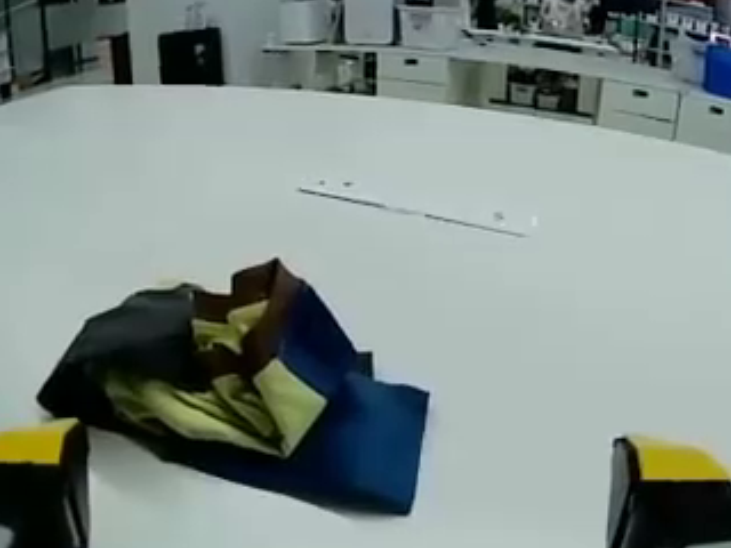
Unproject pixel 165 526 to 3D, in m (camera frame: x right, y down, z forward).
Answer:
(-0.100, 0.136, 0.212)

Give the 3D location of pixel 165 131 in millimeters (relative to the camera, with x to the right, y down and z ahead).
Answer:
(-404, -282, 883)

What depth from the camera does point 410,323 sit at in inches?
14.79

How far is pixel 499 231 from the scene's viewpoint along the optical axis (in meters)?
0.51

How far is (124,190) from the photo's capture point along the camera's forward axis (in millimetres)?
599

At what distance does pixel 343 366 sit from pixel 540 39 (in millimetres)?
4811

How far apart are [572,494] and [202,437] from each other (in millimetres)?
209

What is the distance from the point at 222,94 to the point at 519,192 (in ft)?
3.07

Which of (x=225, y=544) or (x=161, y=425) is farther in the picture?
(x=161, y=425)

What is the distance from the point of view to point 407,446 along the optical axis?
26.5cm

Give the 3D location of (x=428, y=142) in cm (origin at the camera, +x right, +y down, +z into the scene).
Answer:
(10.9, -22.3, 79.8)

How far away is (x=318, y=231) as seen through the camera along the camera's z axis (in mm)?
509

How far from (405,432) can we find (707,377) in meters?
0.24

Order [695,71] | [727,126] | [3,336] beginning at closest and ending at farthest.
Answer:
[3,336], [727,126], [695,71]

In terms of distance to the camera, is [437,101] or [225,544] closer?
[225,544]

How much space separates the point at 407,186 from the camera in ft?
2.03

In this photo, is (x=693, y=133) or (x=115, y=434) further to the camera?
(x=693, y=133)

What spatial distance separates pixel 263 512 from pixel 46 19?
642.1 centimetres

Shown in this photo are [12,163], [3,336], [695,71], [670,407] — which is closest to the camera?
[670,407]

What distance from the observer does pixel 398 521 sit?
0.23 meters

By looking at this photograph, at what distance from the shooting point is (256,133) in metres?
0.84

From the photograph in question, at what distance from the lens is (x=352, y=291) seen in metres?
0.41

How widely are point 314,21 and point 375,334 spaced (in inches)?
97.25
